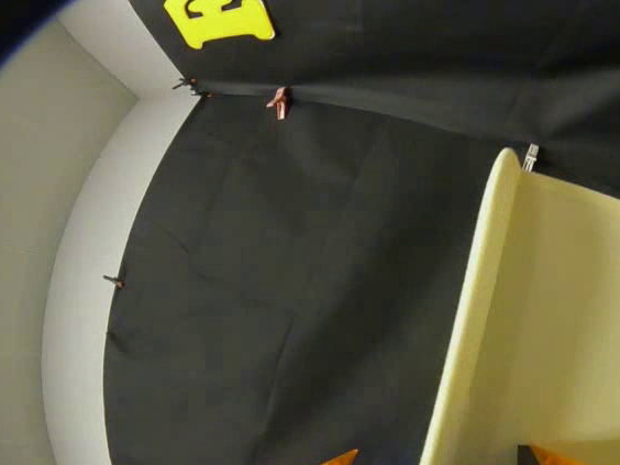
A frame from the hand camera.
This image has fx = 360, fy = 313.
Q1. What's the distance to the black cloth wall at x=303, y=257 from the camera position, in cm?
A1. about 86 centimetres

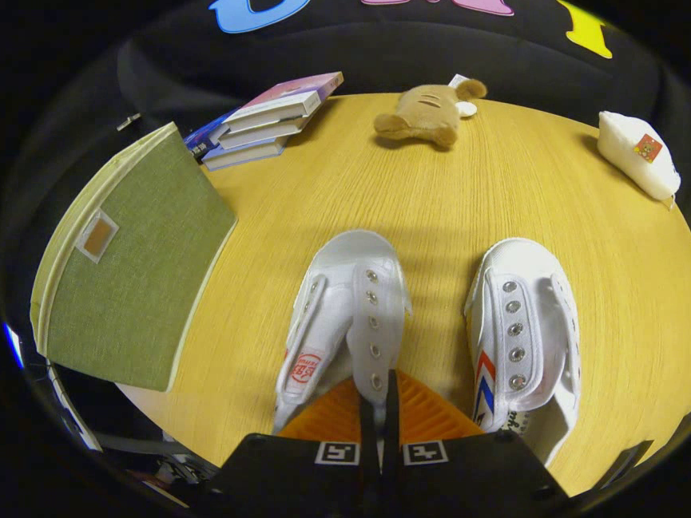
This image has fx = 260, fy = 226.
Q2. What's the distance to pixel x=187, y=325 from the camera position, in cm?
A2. about 25 centimetres

